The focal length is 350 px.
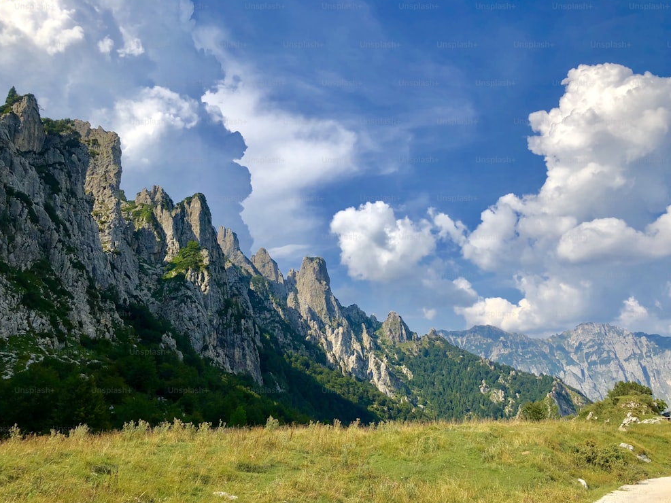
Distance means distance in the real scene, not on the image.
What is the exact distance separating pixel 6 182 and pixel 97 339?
37682mm

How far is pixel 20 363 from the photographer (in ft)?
159

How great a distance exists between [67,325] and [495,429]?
78.4 metres

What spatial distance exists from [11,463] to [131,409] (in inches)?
1947

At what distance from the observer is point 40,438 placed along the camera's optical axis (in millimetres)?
14633

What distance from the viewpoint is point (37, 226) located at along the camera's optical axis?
3148 inches

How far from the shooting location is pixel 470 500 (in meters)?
11.3

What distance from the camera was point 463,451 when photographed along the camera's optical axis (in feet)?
55.7

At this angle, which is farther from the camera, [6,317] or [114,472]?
[6,317]

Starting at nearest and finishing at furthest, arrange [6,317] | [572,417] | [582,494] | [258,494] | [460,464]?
1. [258,494]
2. [582,494]
3. [460,464]
4. [572,417]
5. [6,317]

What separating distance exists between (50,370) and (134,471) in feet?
170

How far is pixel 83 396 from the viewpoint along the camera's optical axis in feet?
122

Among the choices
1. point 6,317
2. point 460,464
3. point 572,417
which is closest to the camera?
point 460,464

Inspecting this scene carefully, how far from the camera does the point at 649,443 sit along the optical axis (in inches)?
932

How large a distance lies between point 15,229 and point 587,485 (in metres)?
96.0

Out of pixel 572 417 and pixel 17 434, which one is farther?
pixel 572 417

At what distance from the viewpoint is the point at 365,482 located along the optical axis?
13.0 metres

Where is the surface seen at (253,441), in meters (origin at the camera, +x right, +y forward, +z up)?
(-3.90, 16.83, -9.02)

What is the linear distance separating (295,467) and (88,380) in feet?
142

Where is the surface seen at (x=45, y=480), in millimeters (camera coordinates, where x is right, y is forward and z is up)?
(-8061, 9890, -6369)

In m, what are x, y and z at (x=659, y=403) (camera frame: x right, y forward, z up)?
(51.04, 55.66, -23.95)

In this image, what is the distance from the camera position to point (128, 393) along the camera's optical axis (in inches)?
2359
